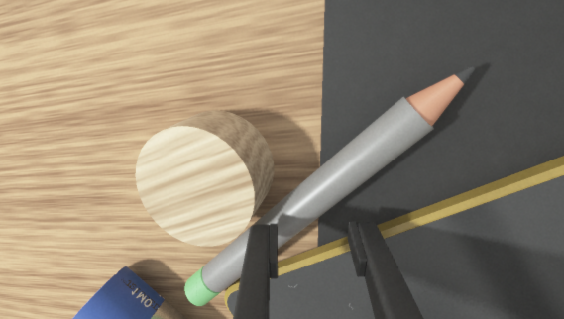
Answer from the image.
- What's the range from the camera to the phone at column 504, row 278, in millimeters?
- Estimated at 111 mm.
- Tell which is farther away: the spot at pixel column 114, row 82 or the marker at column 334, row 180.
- It would be the spot at pixel column 114, row 82.
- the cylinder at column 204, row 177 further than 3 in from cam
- Yes.
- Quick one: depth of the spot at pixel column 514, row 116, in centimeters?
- That's 9.9 cm.
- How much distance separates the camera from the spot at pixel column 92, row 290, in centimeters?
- Estimated at 18.1 cm.
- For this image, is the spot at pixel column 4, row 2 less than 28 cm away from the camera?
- Yes.
